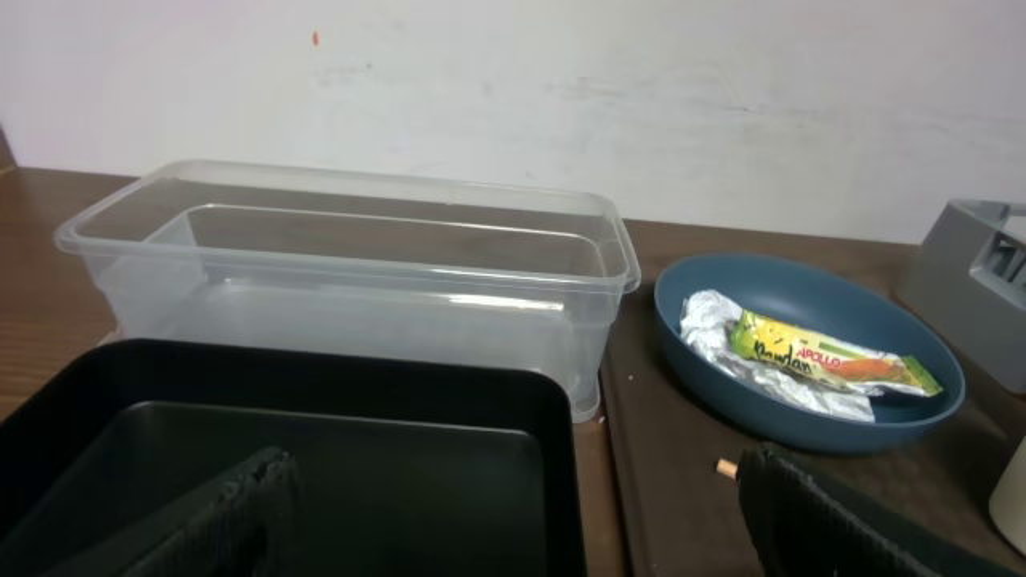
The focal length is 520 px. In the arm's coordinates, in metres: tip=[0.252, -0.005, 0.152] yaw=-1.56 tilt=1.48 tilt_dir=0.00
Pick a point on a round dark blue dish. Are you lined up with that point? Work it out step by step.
Round dark blue dish: pixel (834, 297)
Where the gripper would land if lowered straight down: below the image
Error right in the image ≈ 0.272 m
Error up in the image ≈ 0.294 m
Image right, in the arm's axes = (cos(yaw), sin(yaw)) = (cos(-1.56), sin(-1.56)) = (0.011, -1.000)
Image up, in the arm's axes = (-sin(yaw), cos(yaw)) = (1.000, 0.011)
Move = error right · image right + error up · image up = 0.272 · (0.011, -1.000) + 0.294 · (1.000, 0.011) = (0.297, -0.269) m
New position = tip + move = (0.252, -0.005) + (0.297, -0.269) = (0.549, -0.274) m
Length of the move = √(0.297² + (-0.269)²) = 0.401 m
Lined up (within 0.02 m)? 0.401 ≥ 0.02, so no
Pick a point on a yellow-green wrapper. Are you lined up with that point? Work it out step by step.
Yellow-green wrapper: pixel (826, 359)
Where the gripper would land if lowered straight down: below the image
Error right in the image ≈ 0.232 m
Error up in the image ≈ 0.223 m
Image right, in the arm's axes = (cos(yaw), sin(yaw)) = (cos(-1.56), sin(-1.56)) = (0.011, -1.000)
Image up, in the arm's axes = (-sin(yaw), cos(yaw)) = (1.000, 0.011)
Move = error right · image right + error up · image up = 0.232 · (0.011, -1.000) + 0.223 · (1.000, 0.011) = (0.226, -0.230) m
New position = tip + move = (0.252, -0.005) + (0.226, -0.230) = (0.478, -0.235) m
Length of the move = √(0.226² + (-0.230)²) = 0.322 m
Lined up (within 0.02 m)? 0.322 ≥ 0.02, so no
